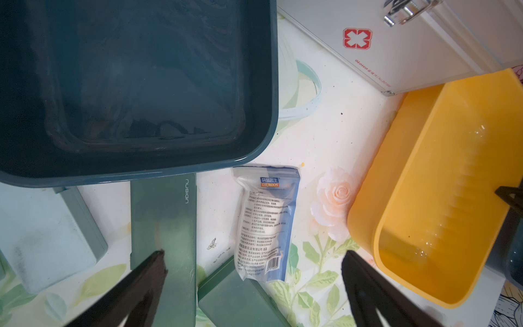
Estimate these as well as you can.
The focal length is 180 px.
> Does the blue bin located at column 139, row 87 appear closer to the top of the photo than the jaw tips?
Yes
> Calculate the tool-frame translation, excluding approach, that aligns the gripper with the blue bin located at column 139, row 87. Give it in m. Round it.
Left: 0.14 m, up: 0.06 m
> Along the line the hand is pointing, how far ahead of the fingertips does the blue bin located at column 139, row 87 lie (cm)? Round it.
About 16 cm
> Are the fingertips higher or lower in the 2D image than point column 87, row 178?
Lower
